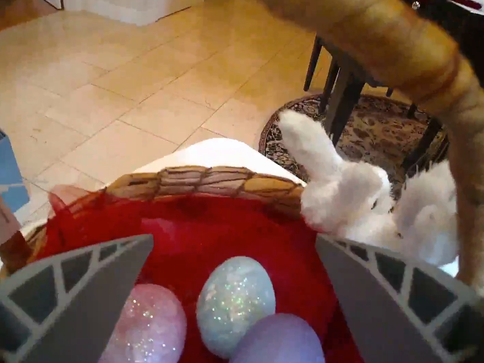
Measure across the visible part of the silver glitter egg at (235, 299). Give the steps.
Physical span: about 4.4 cm
Edge pixels: (201, 335), (265, 270)
Apparent span = sqrt((265 - 201)^2 + (335 - 270)^2) = 91 px
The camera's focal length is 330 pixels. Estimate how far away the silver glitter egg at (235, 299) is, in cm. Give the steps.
Distance from the camera = focal length * physical span / apparent span = 330 * 4.4 / 91 = 16.0 cm
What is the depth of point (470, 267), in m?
0.10
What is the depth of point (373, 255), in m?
0.10
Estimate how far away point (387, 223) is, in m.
0.16
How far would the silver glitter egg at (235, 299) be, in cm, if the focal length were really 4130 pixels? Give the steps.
Distance from the camera = focal length * physical span / apparent span = 4130 * 4.4 / 91 = 199.7 cm
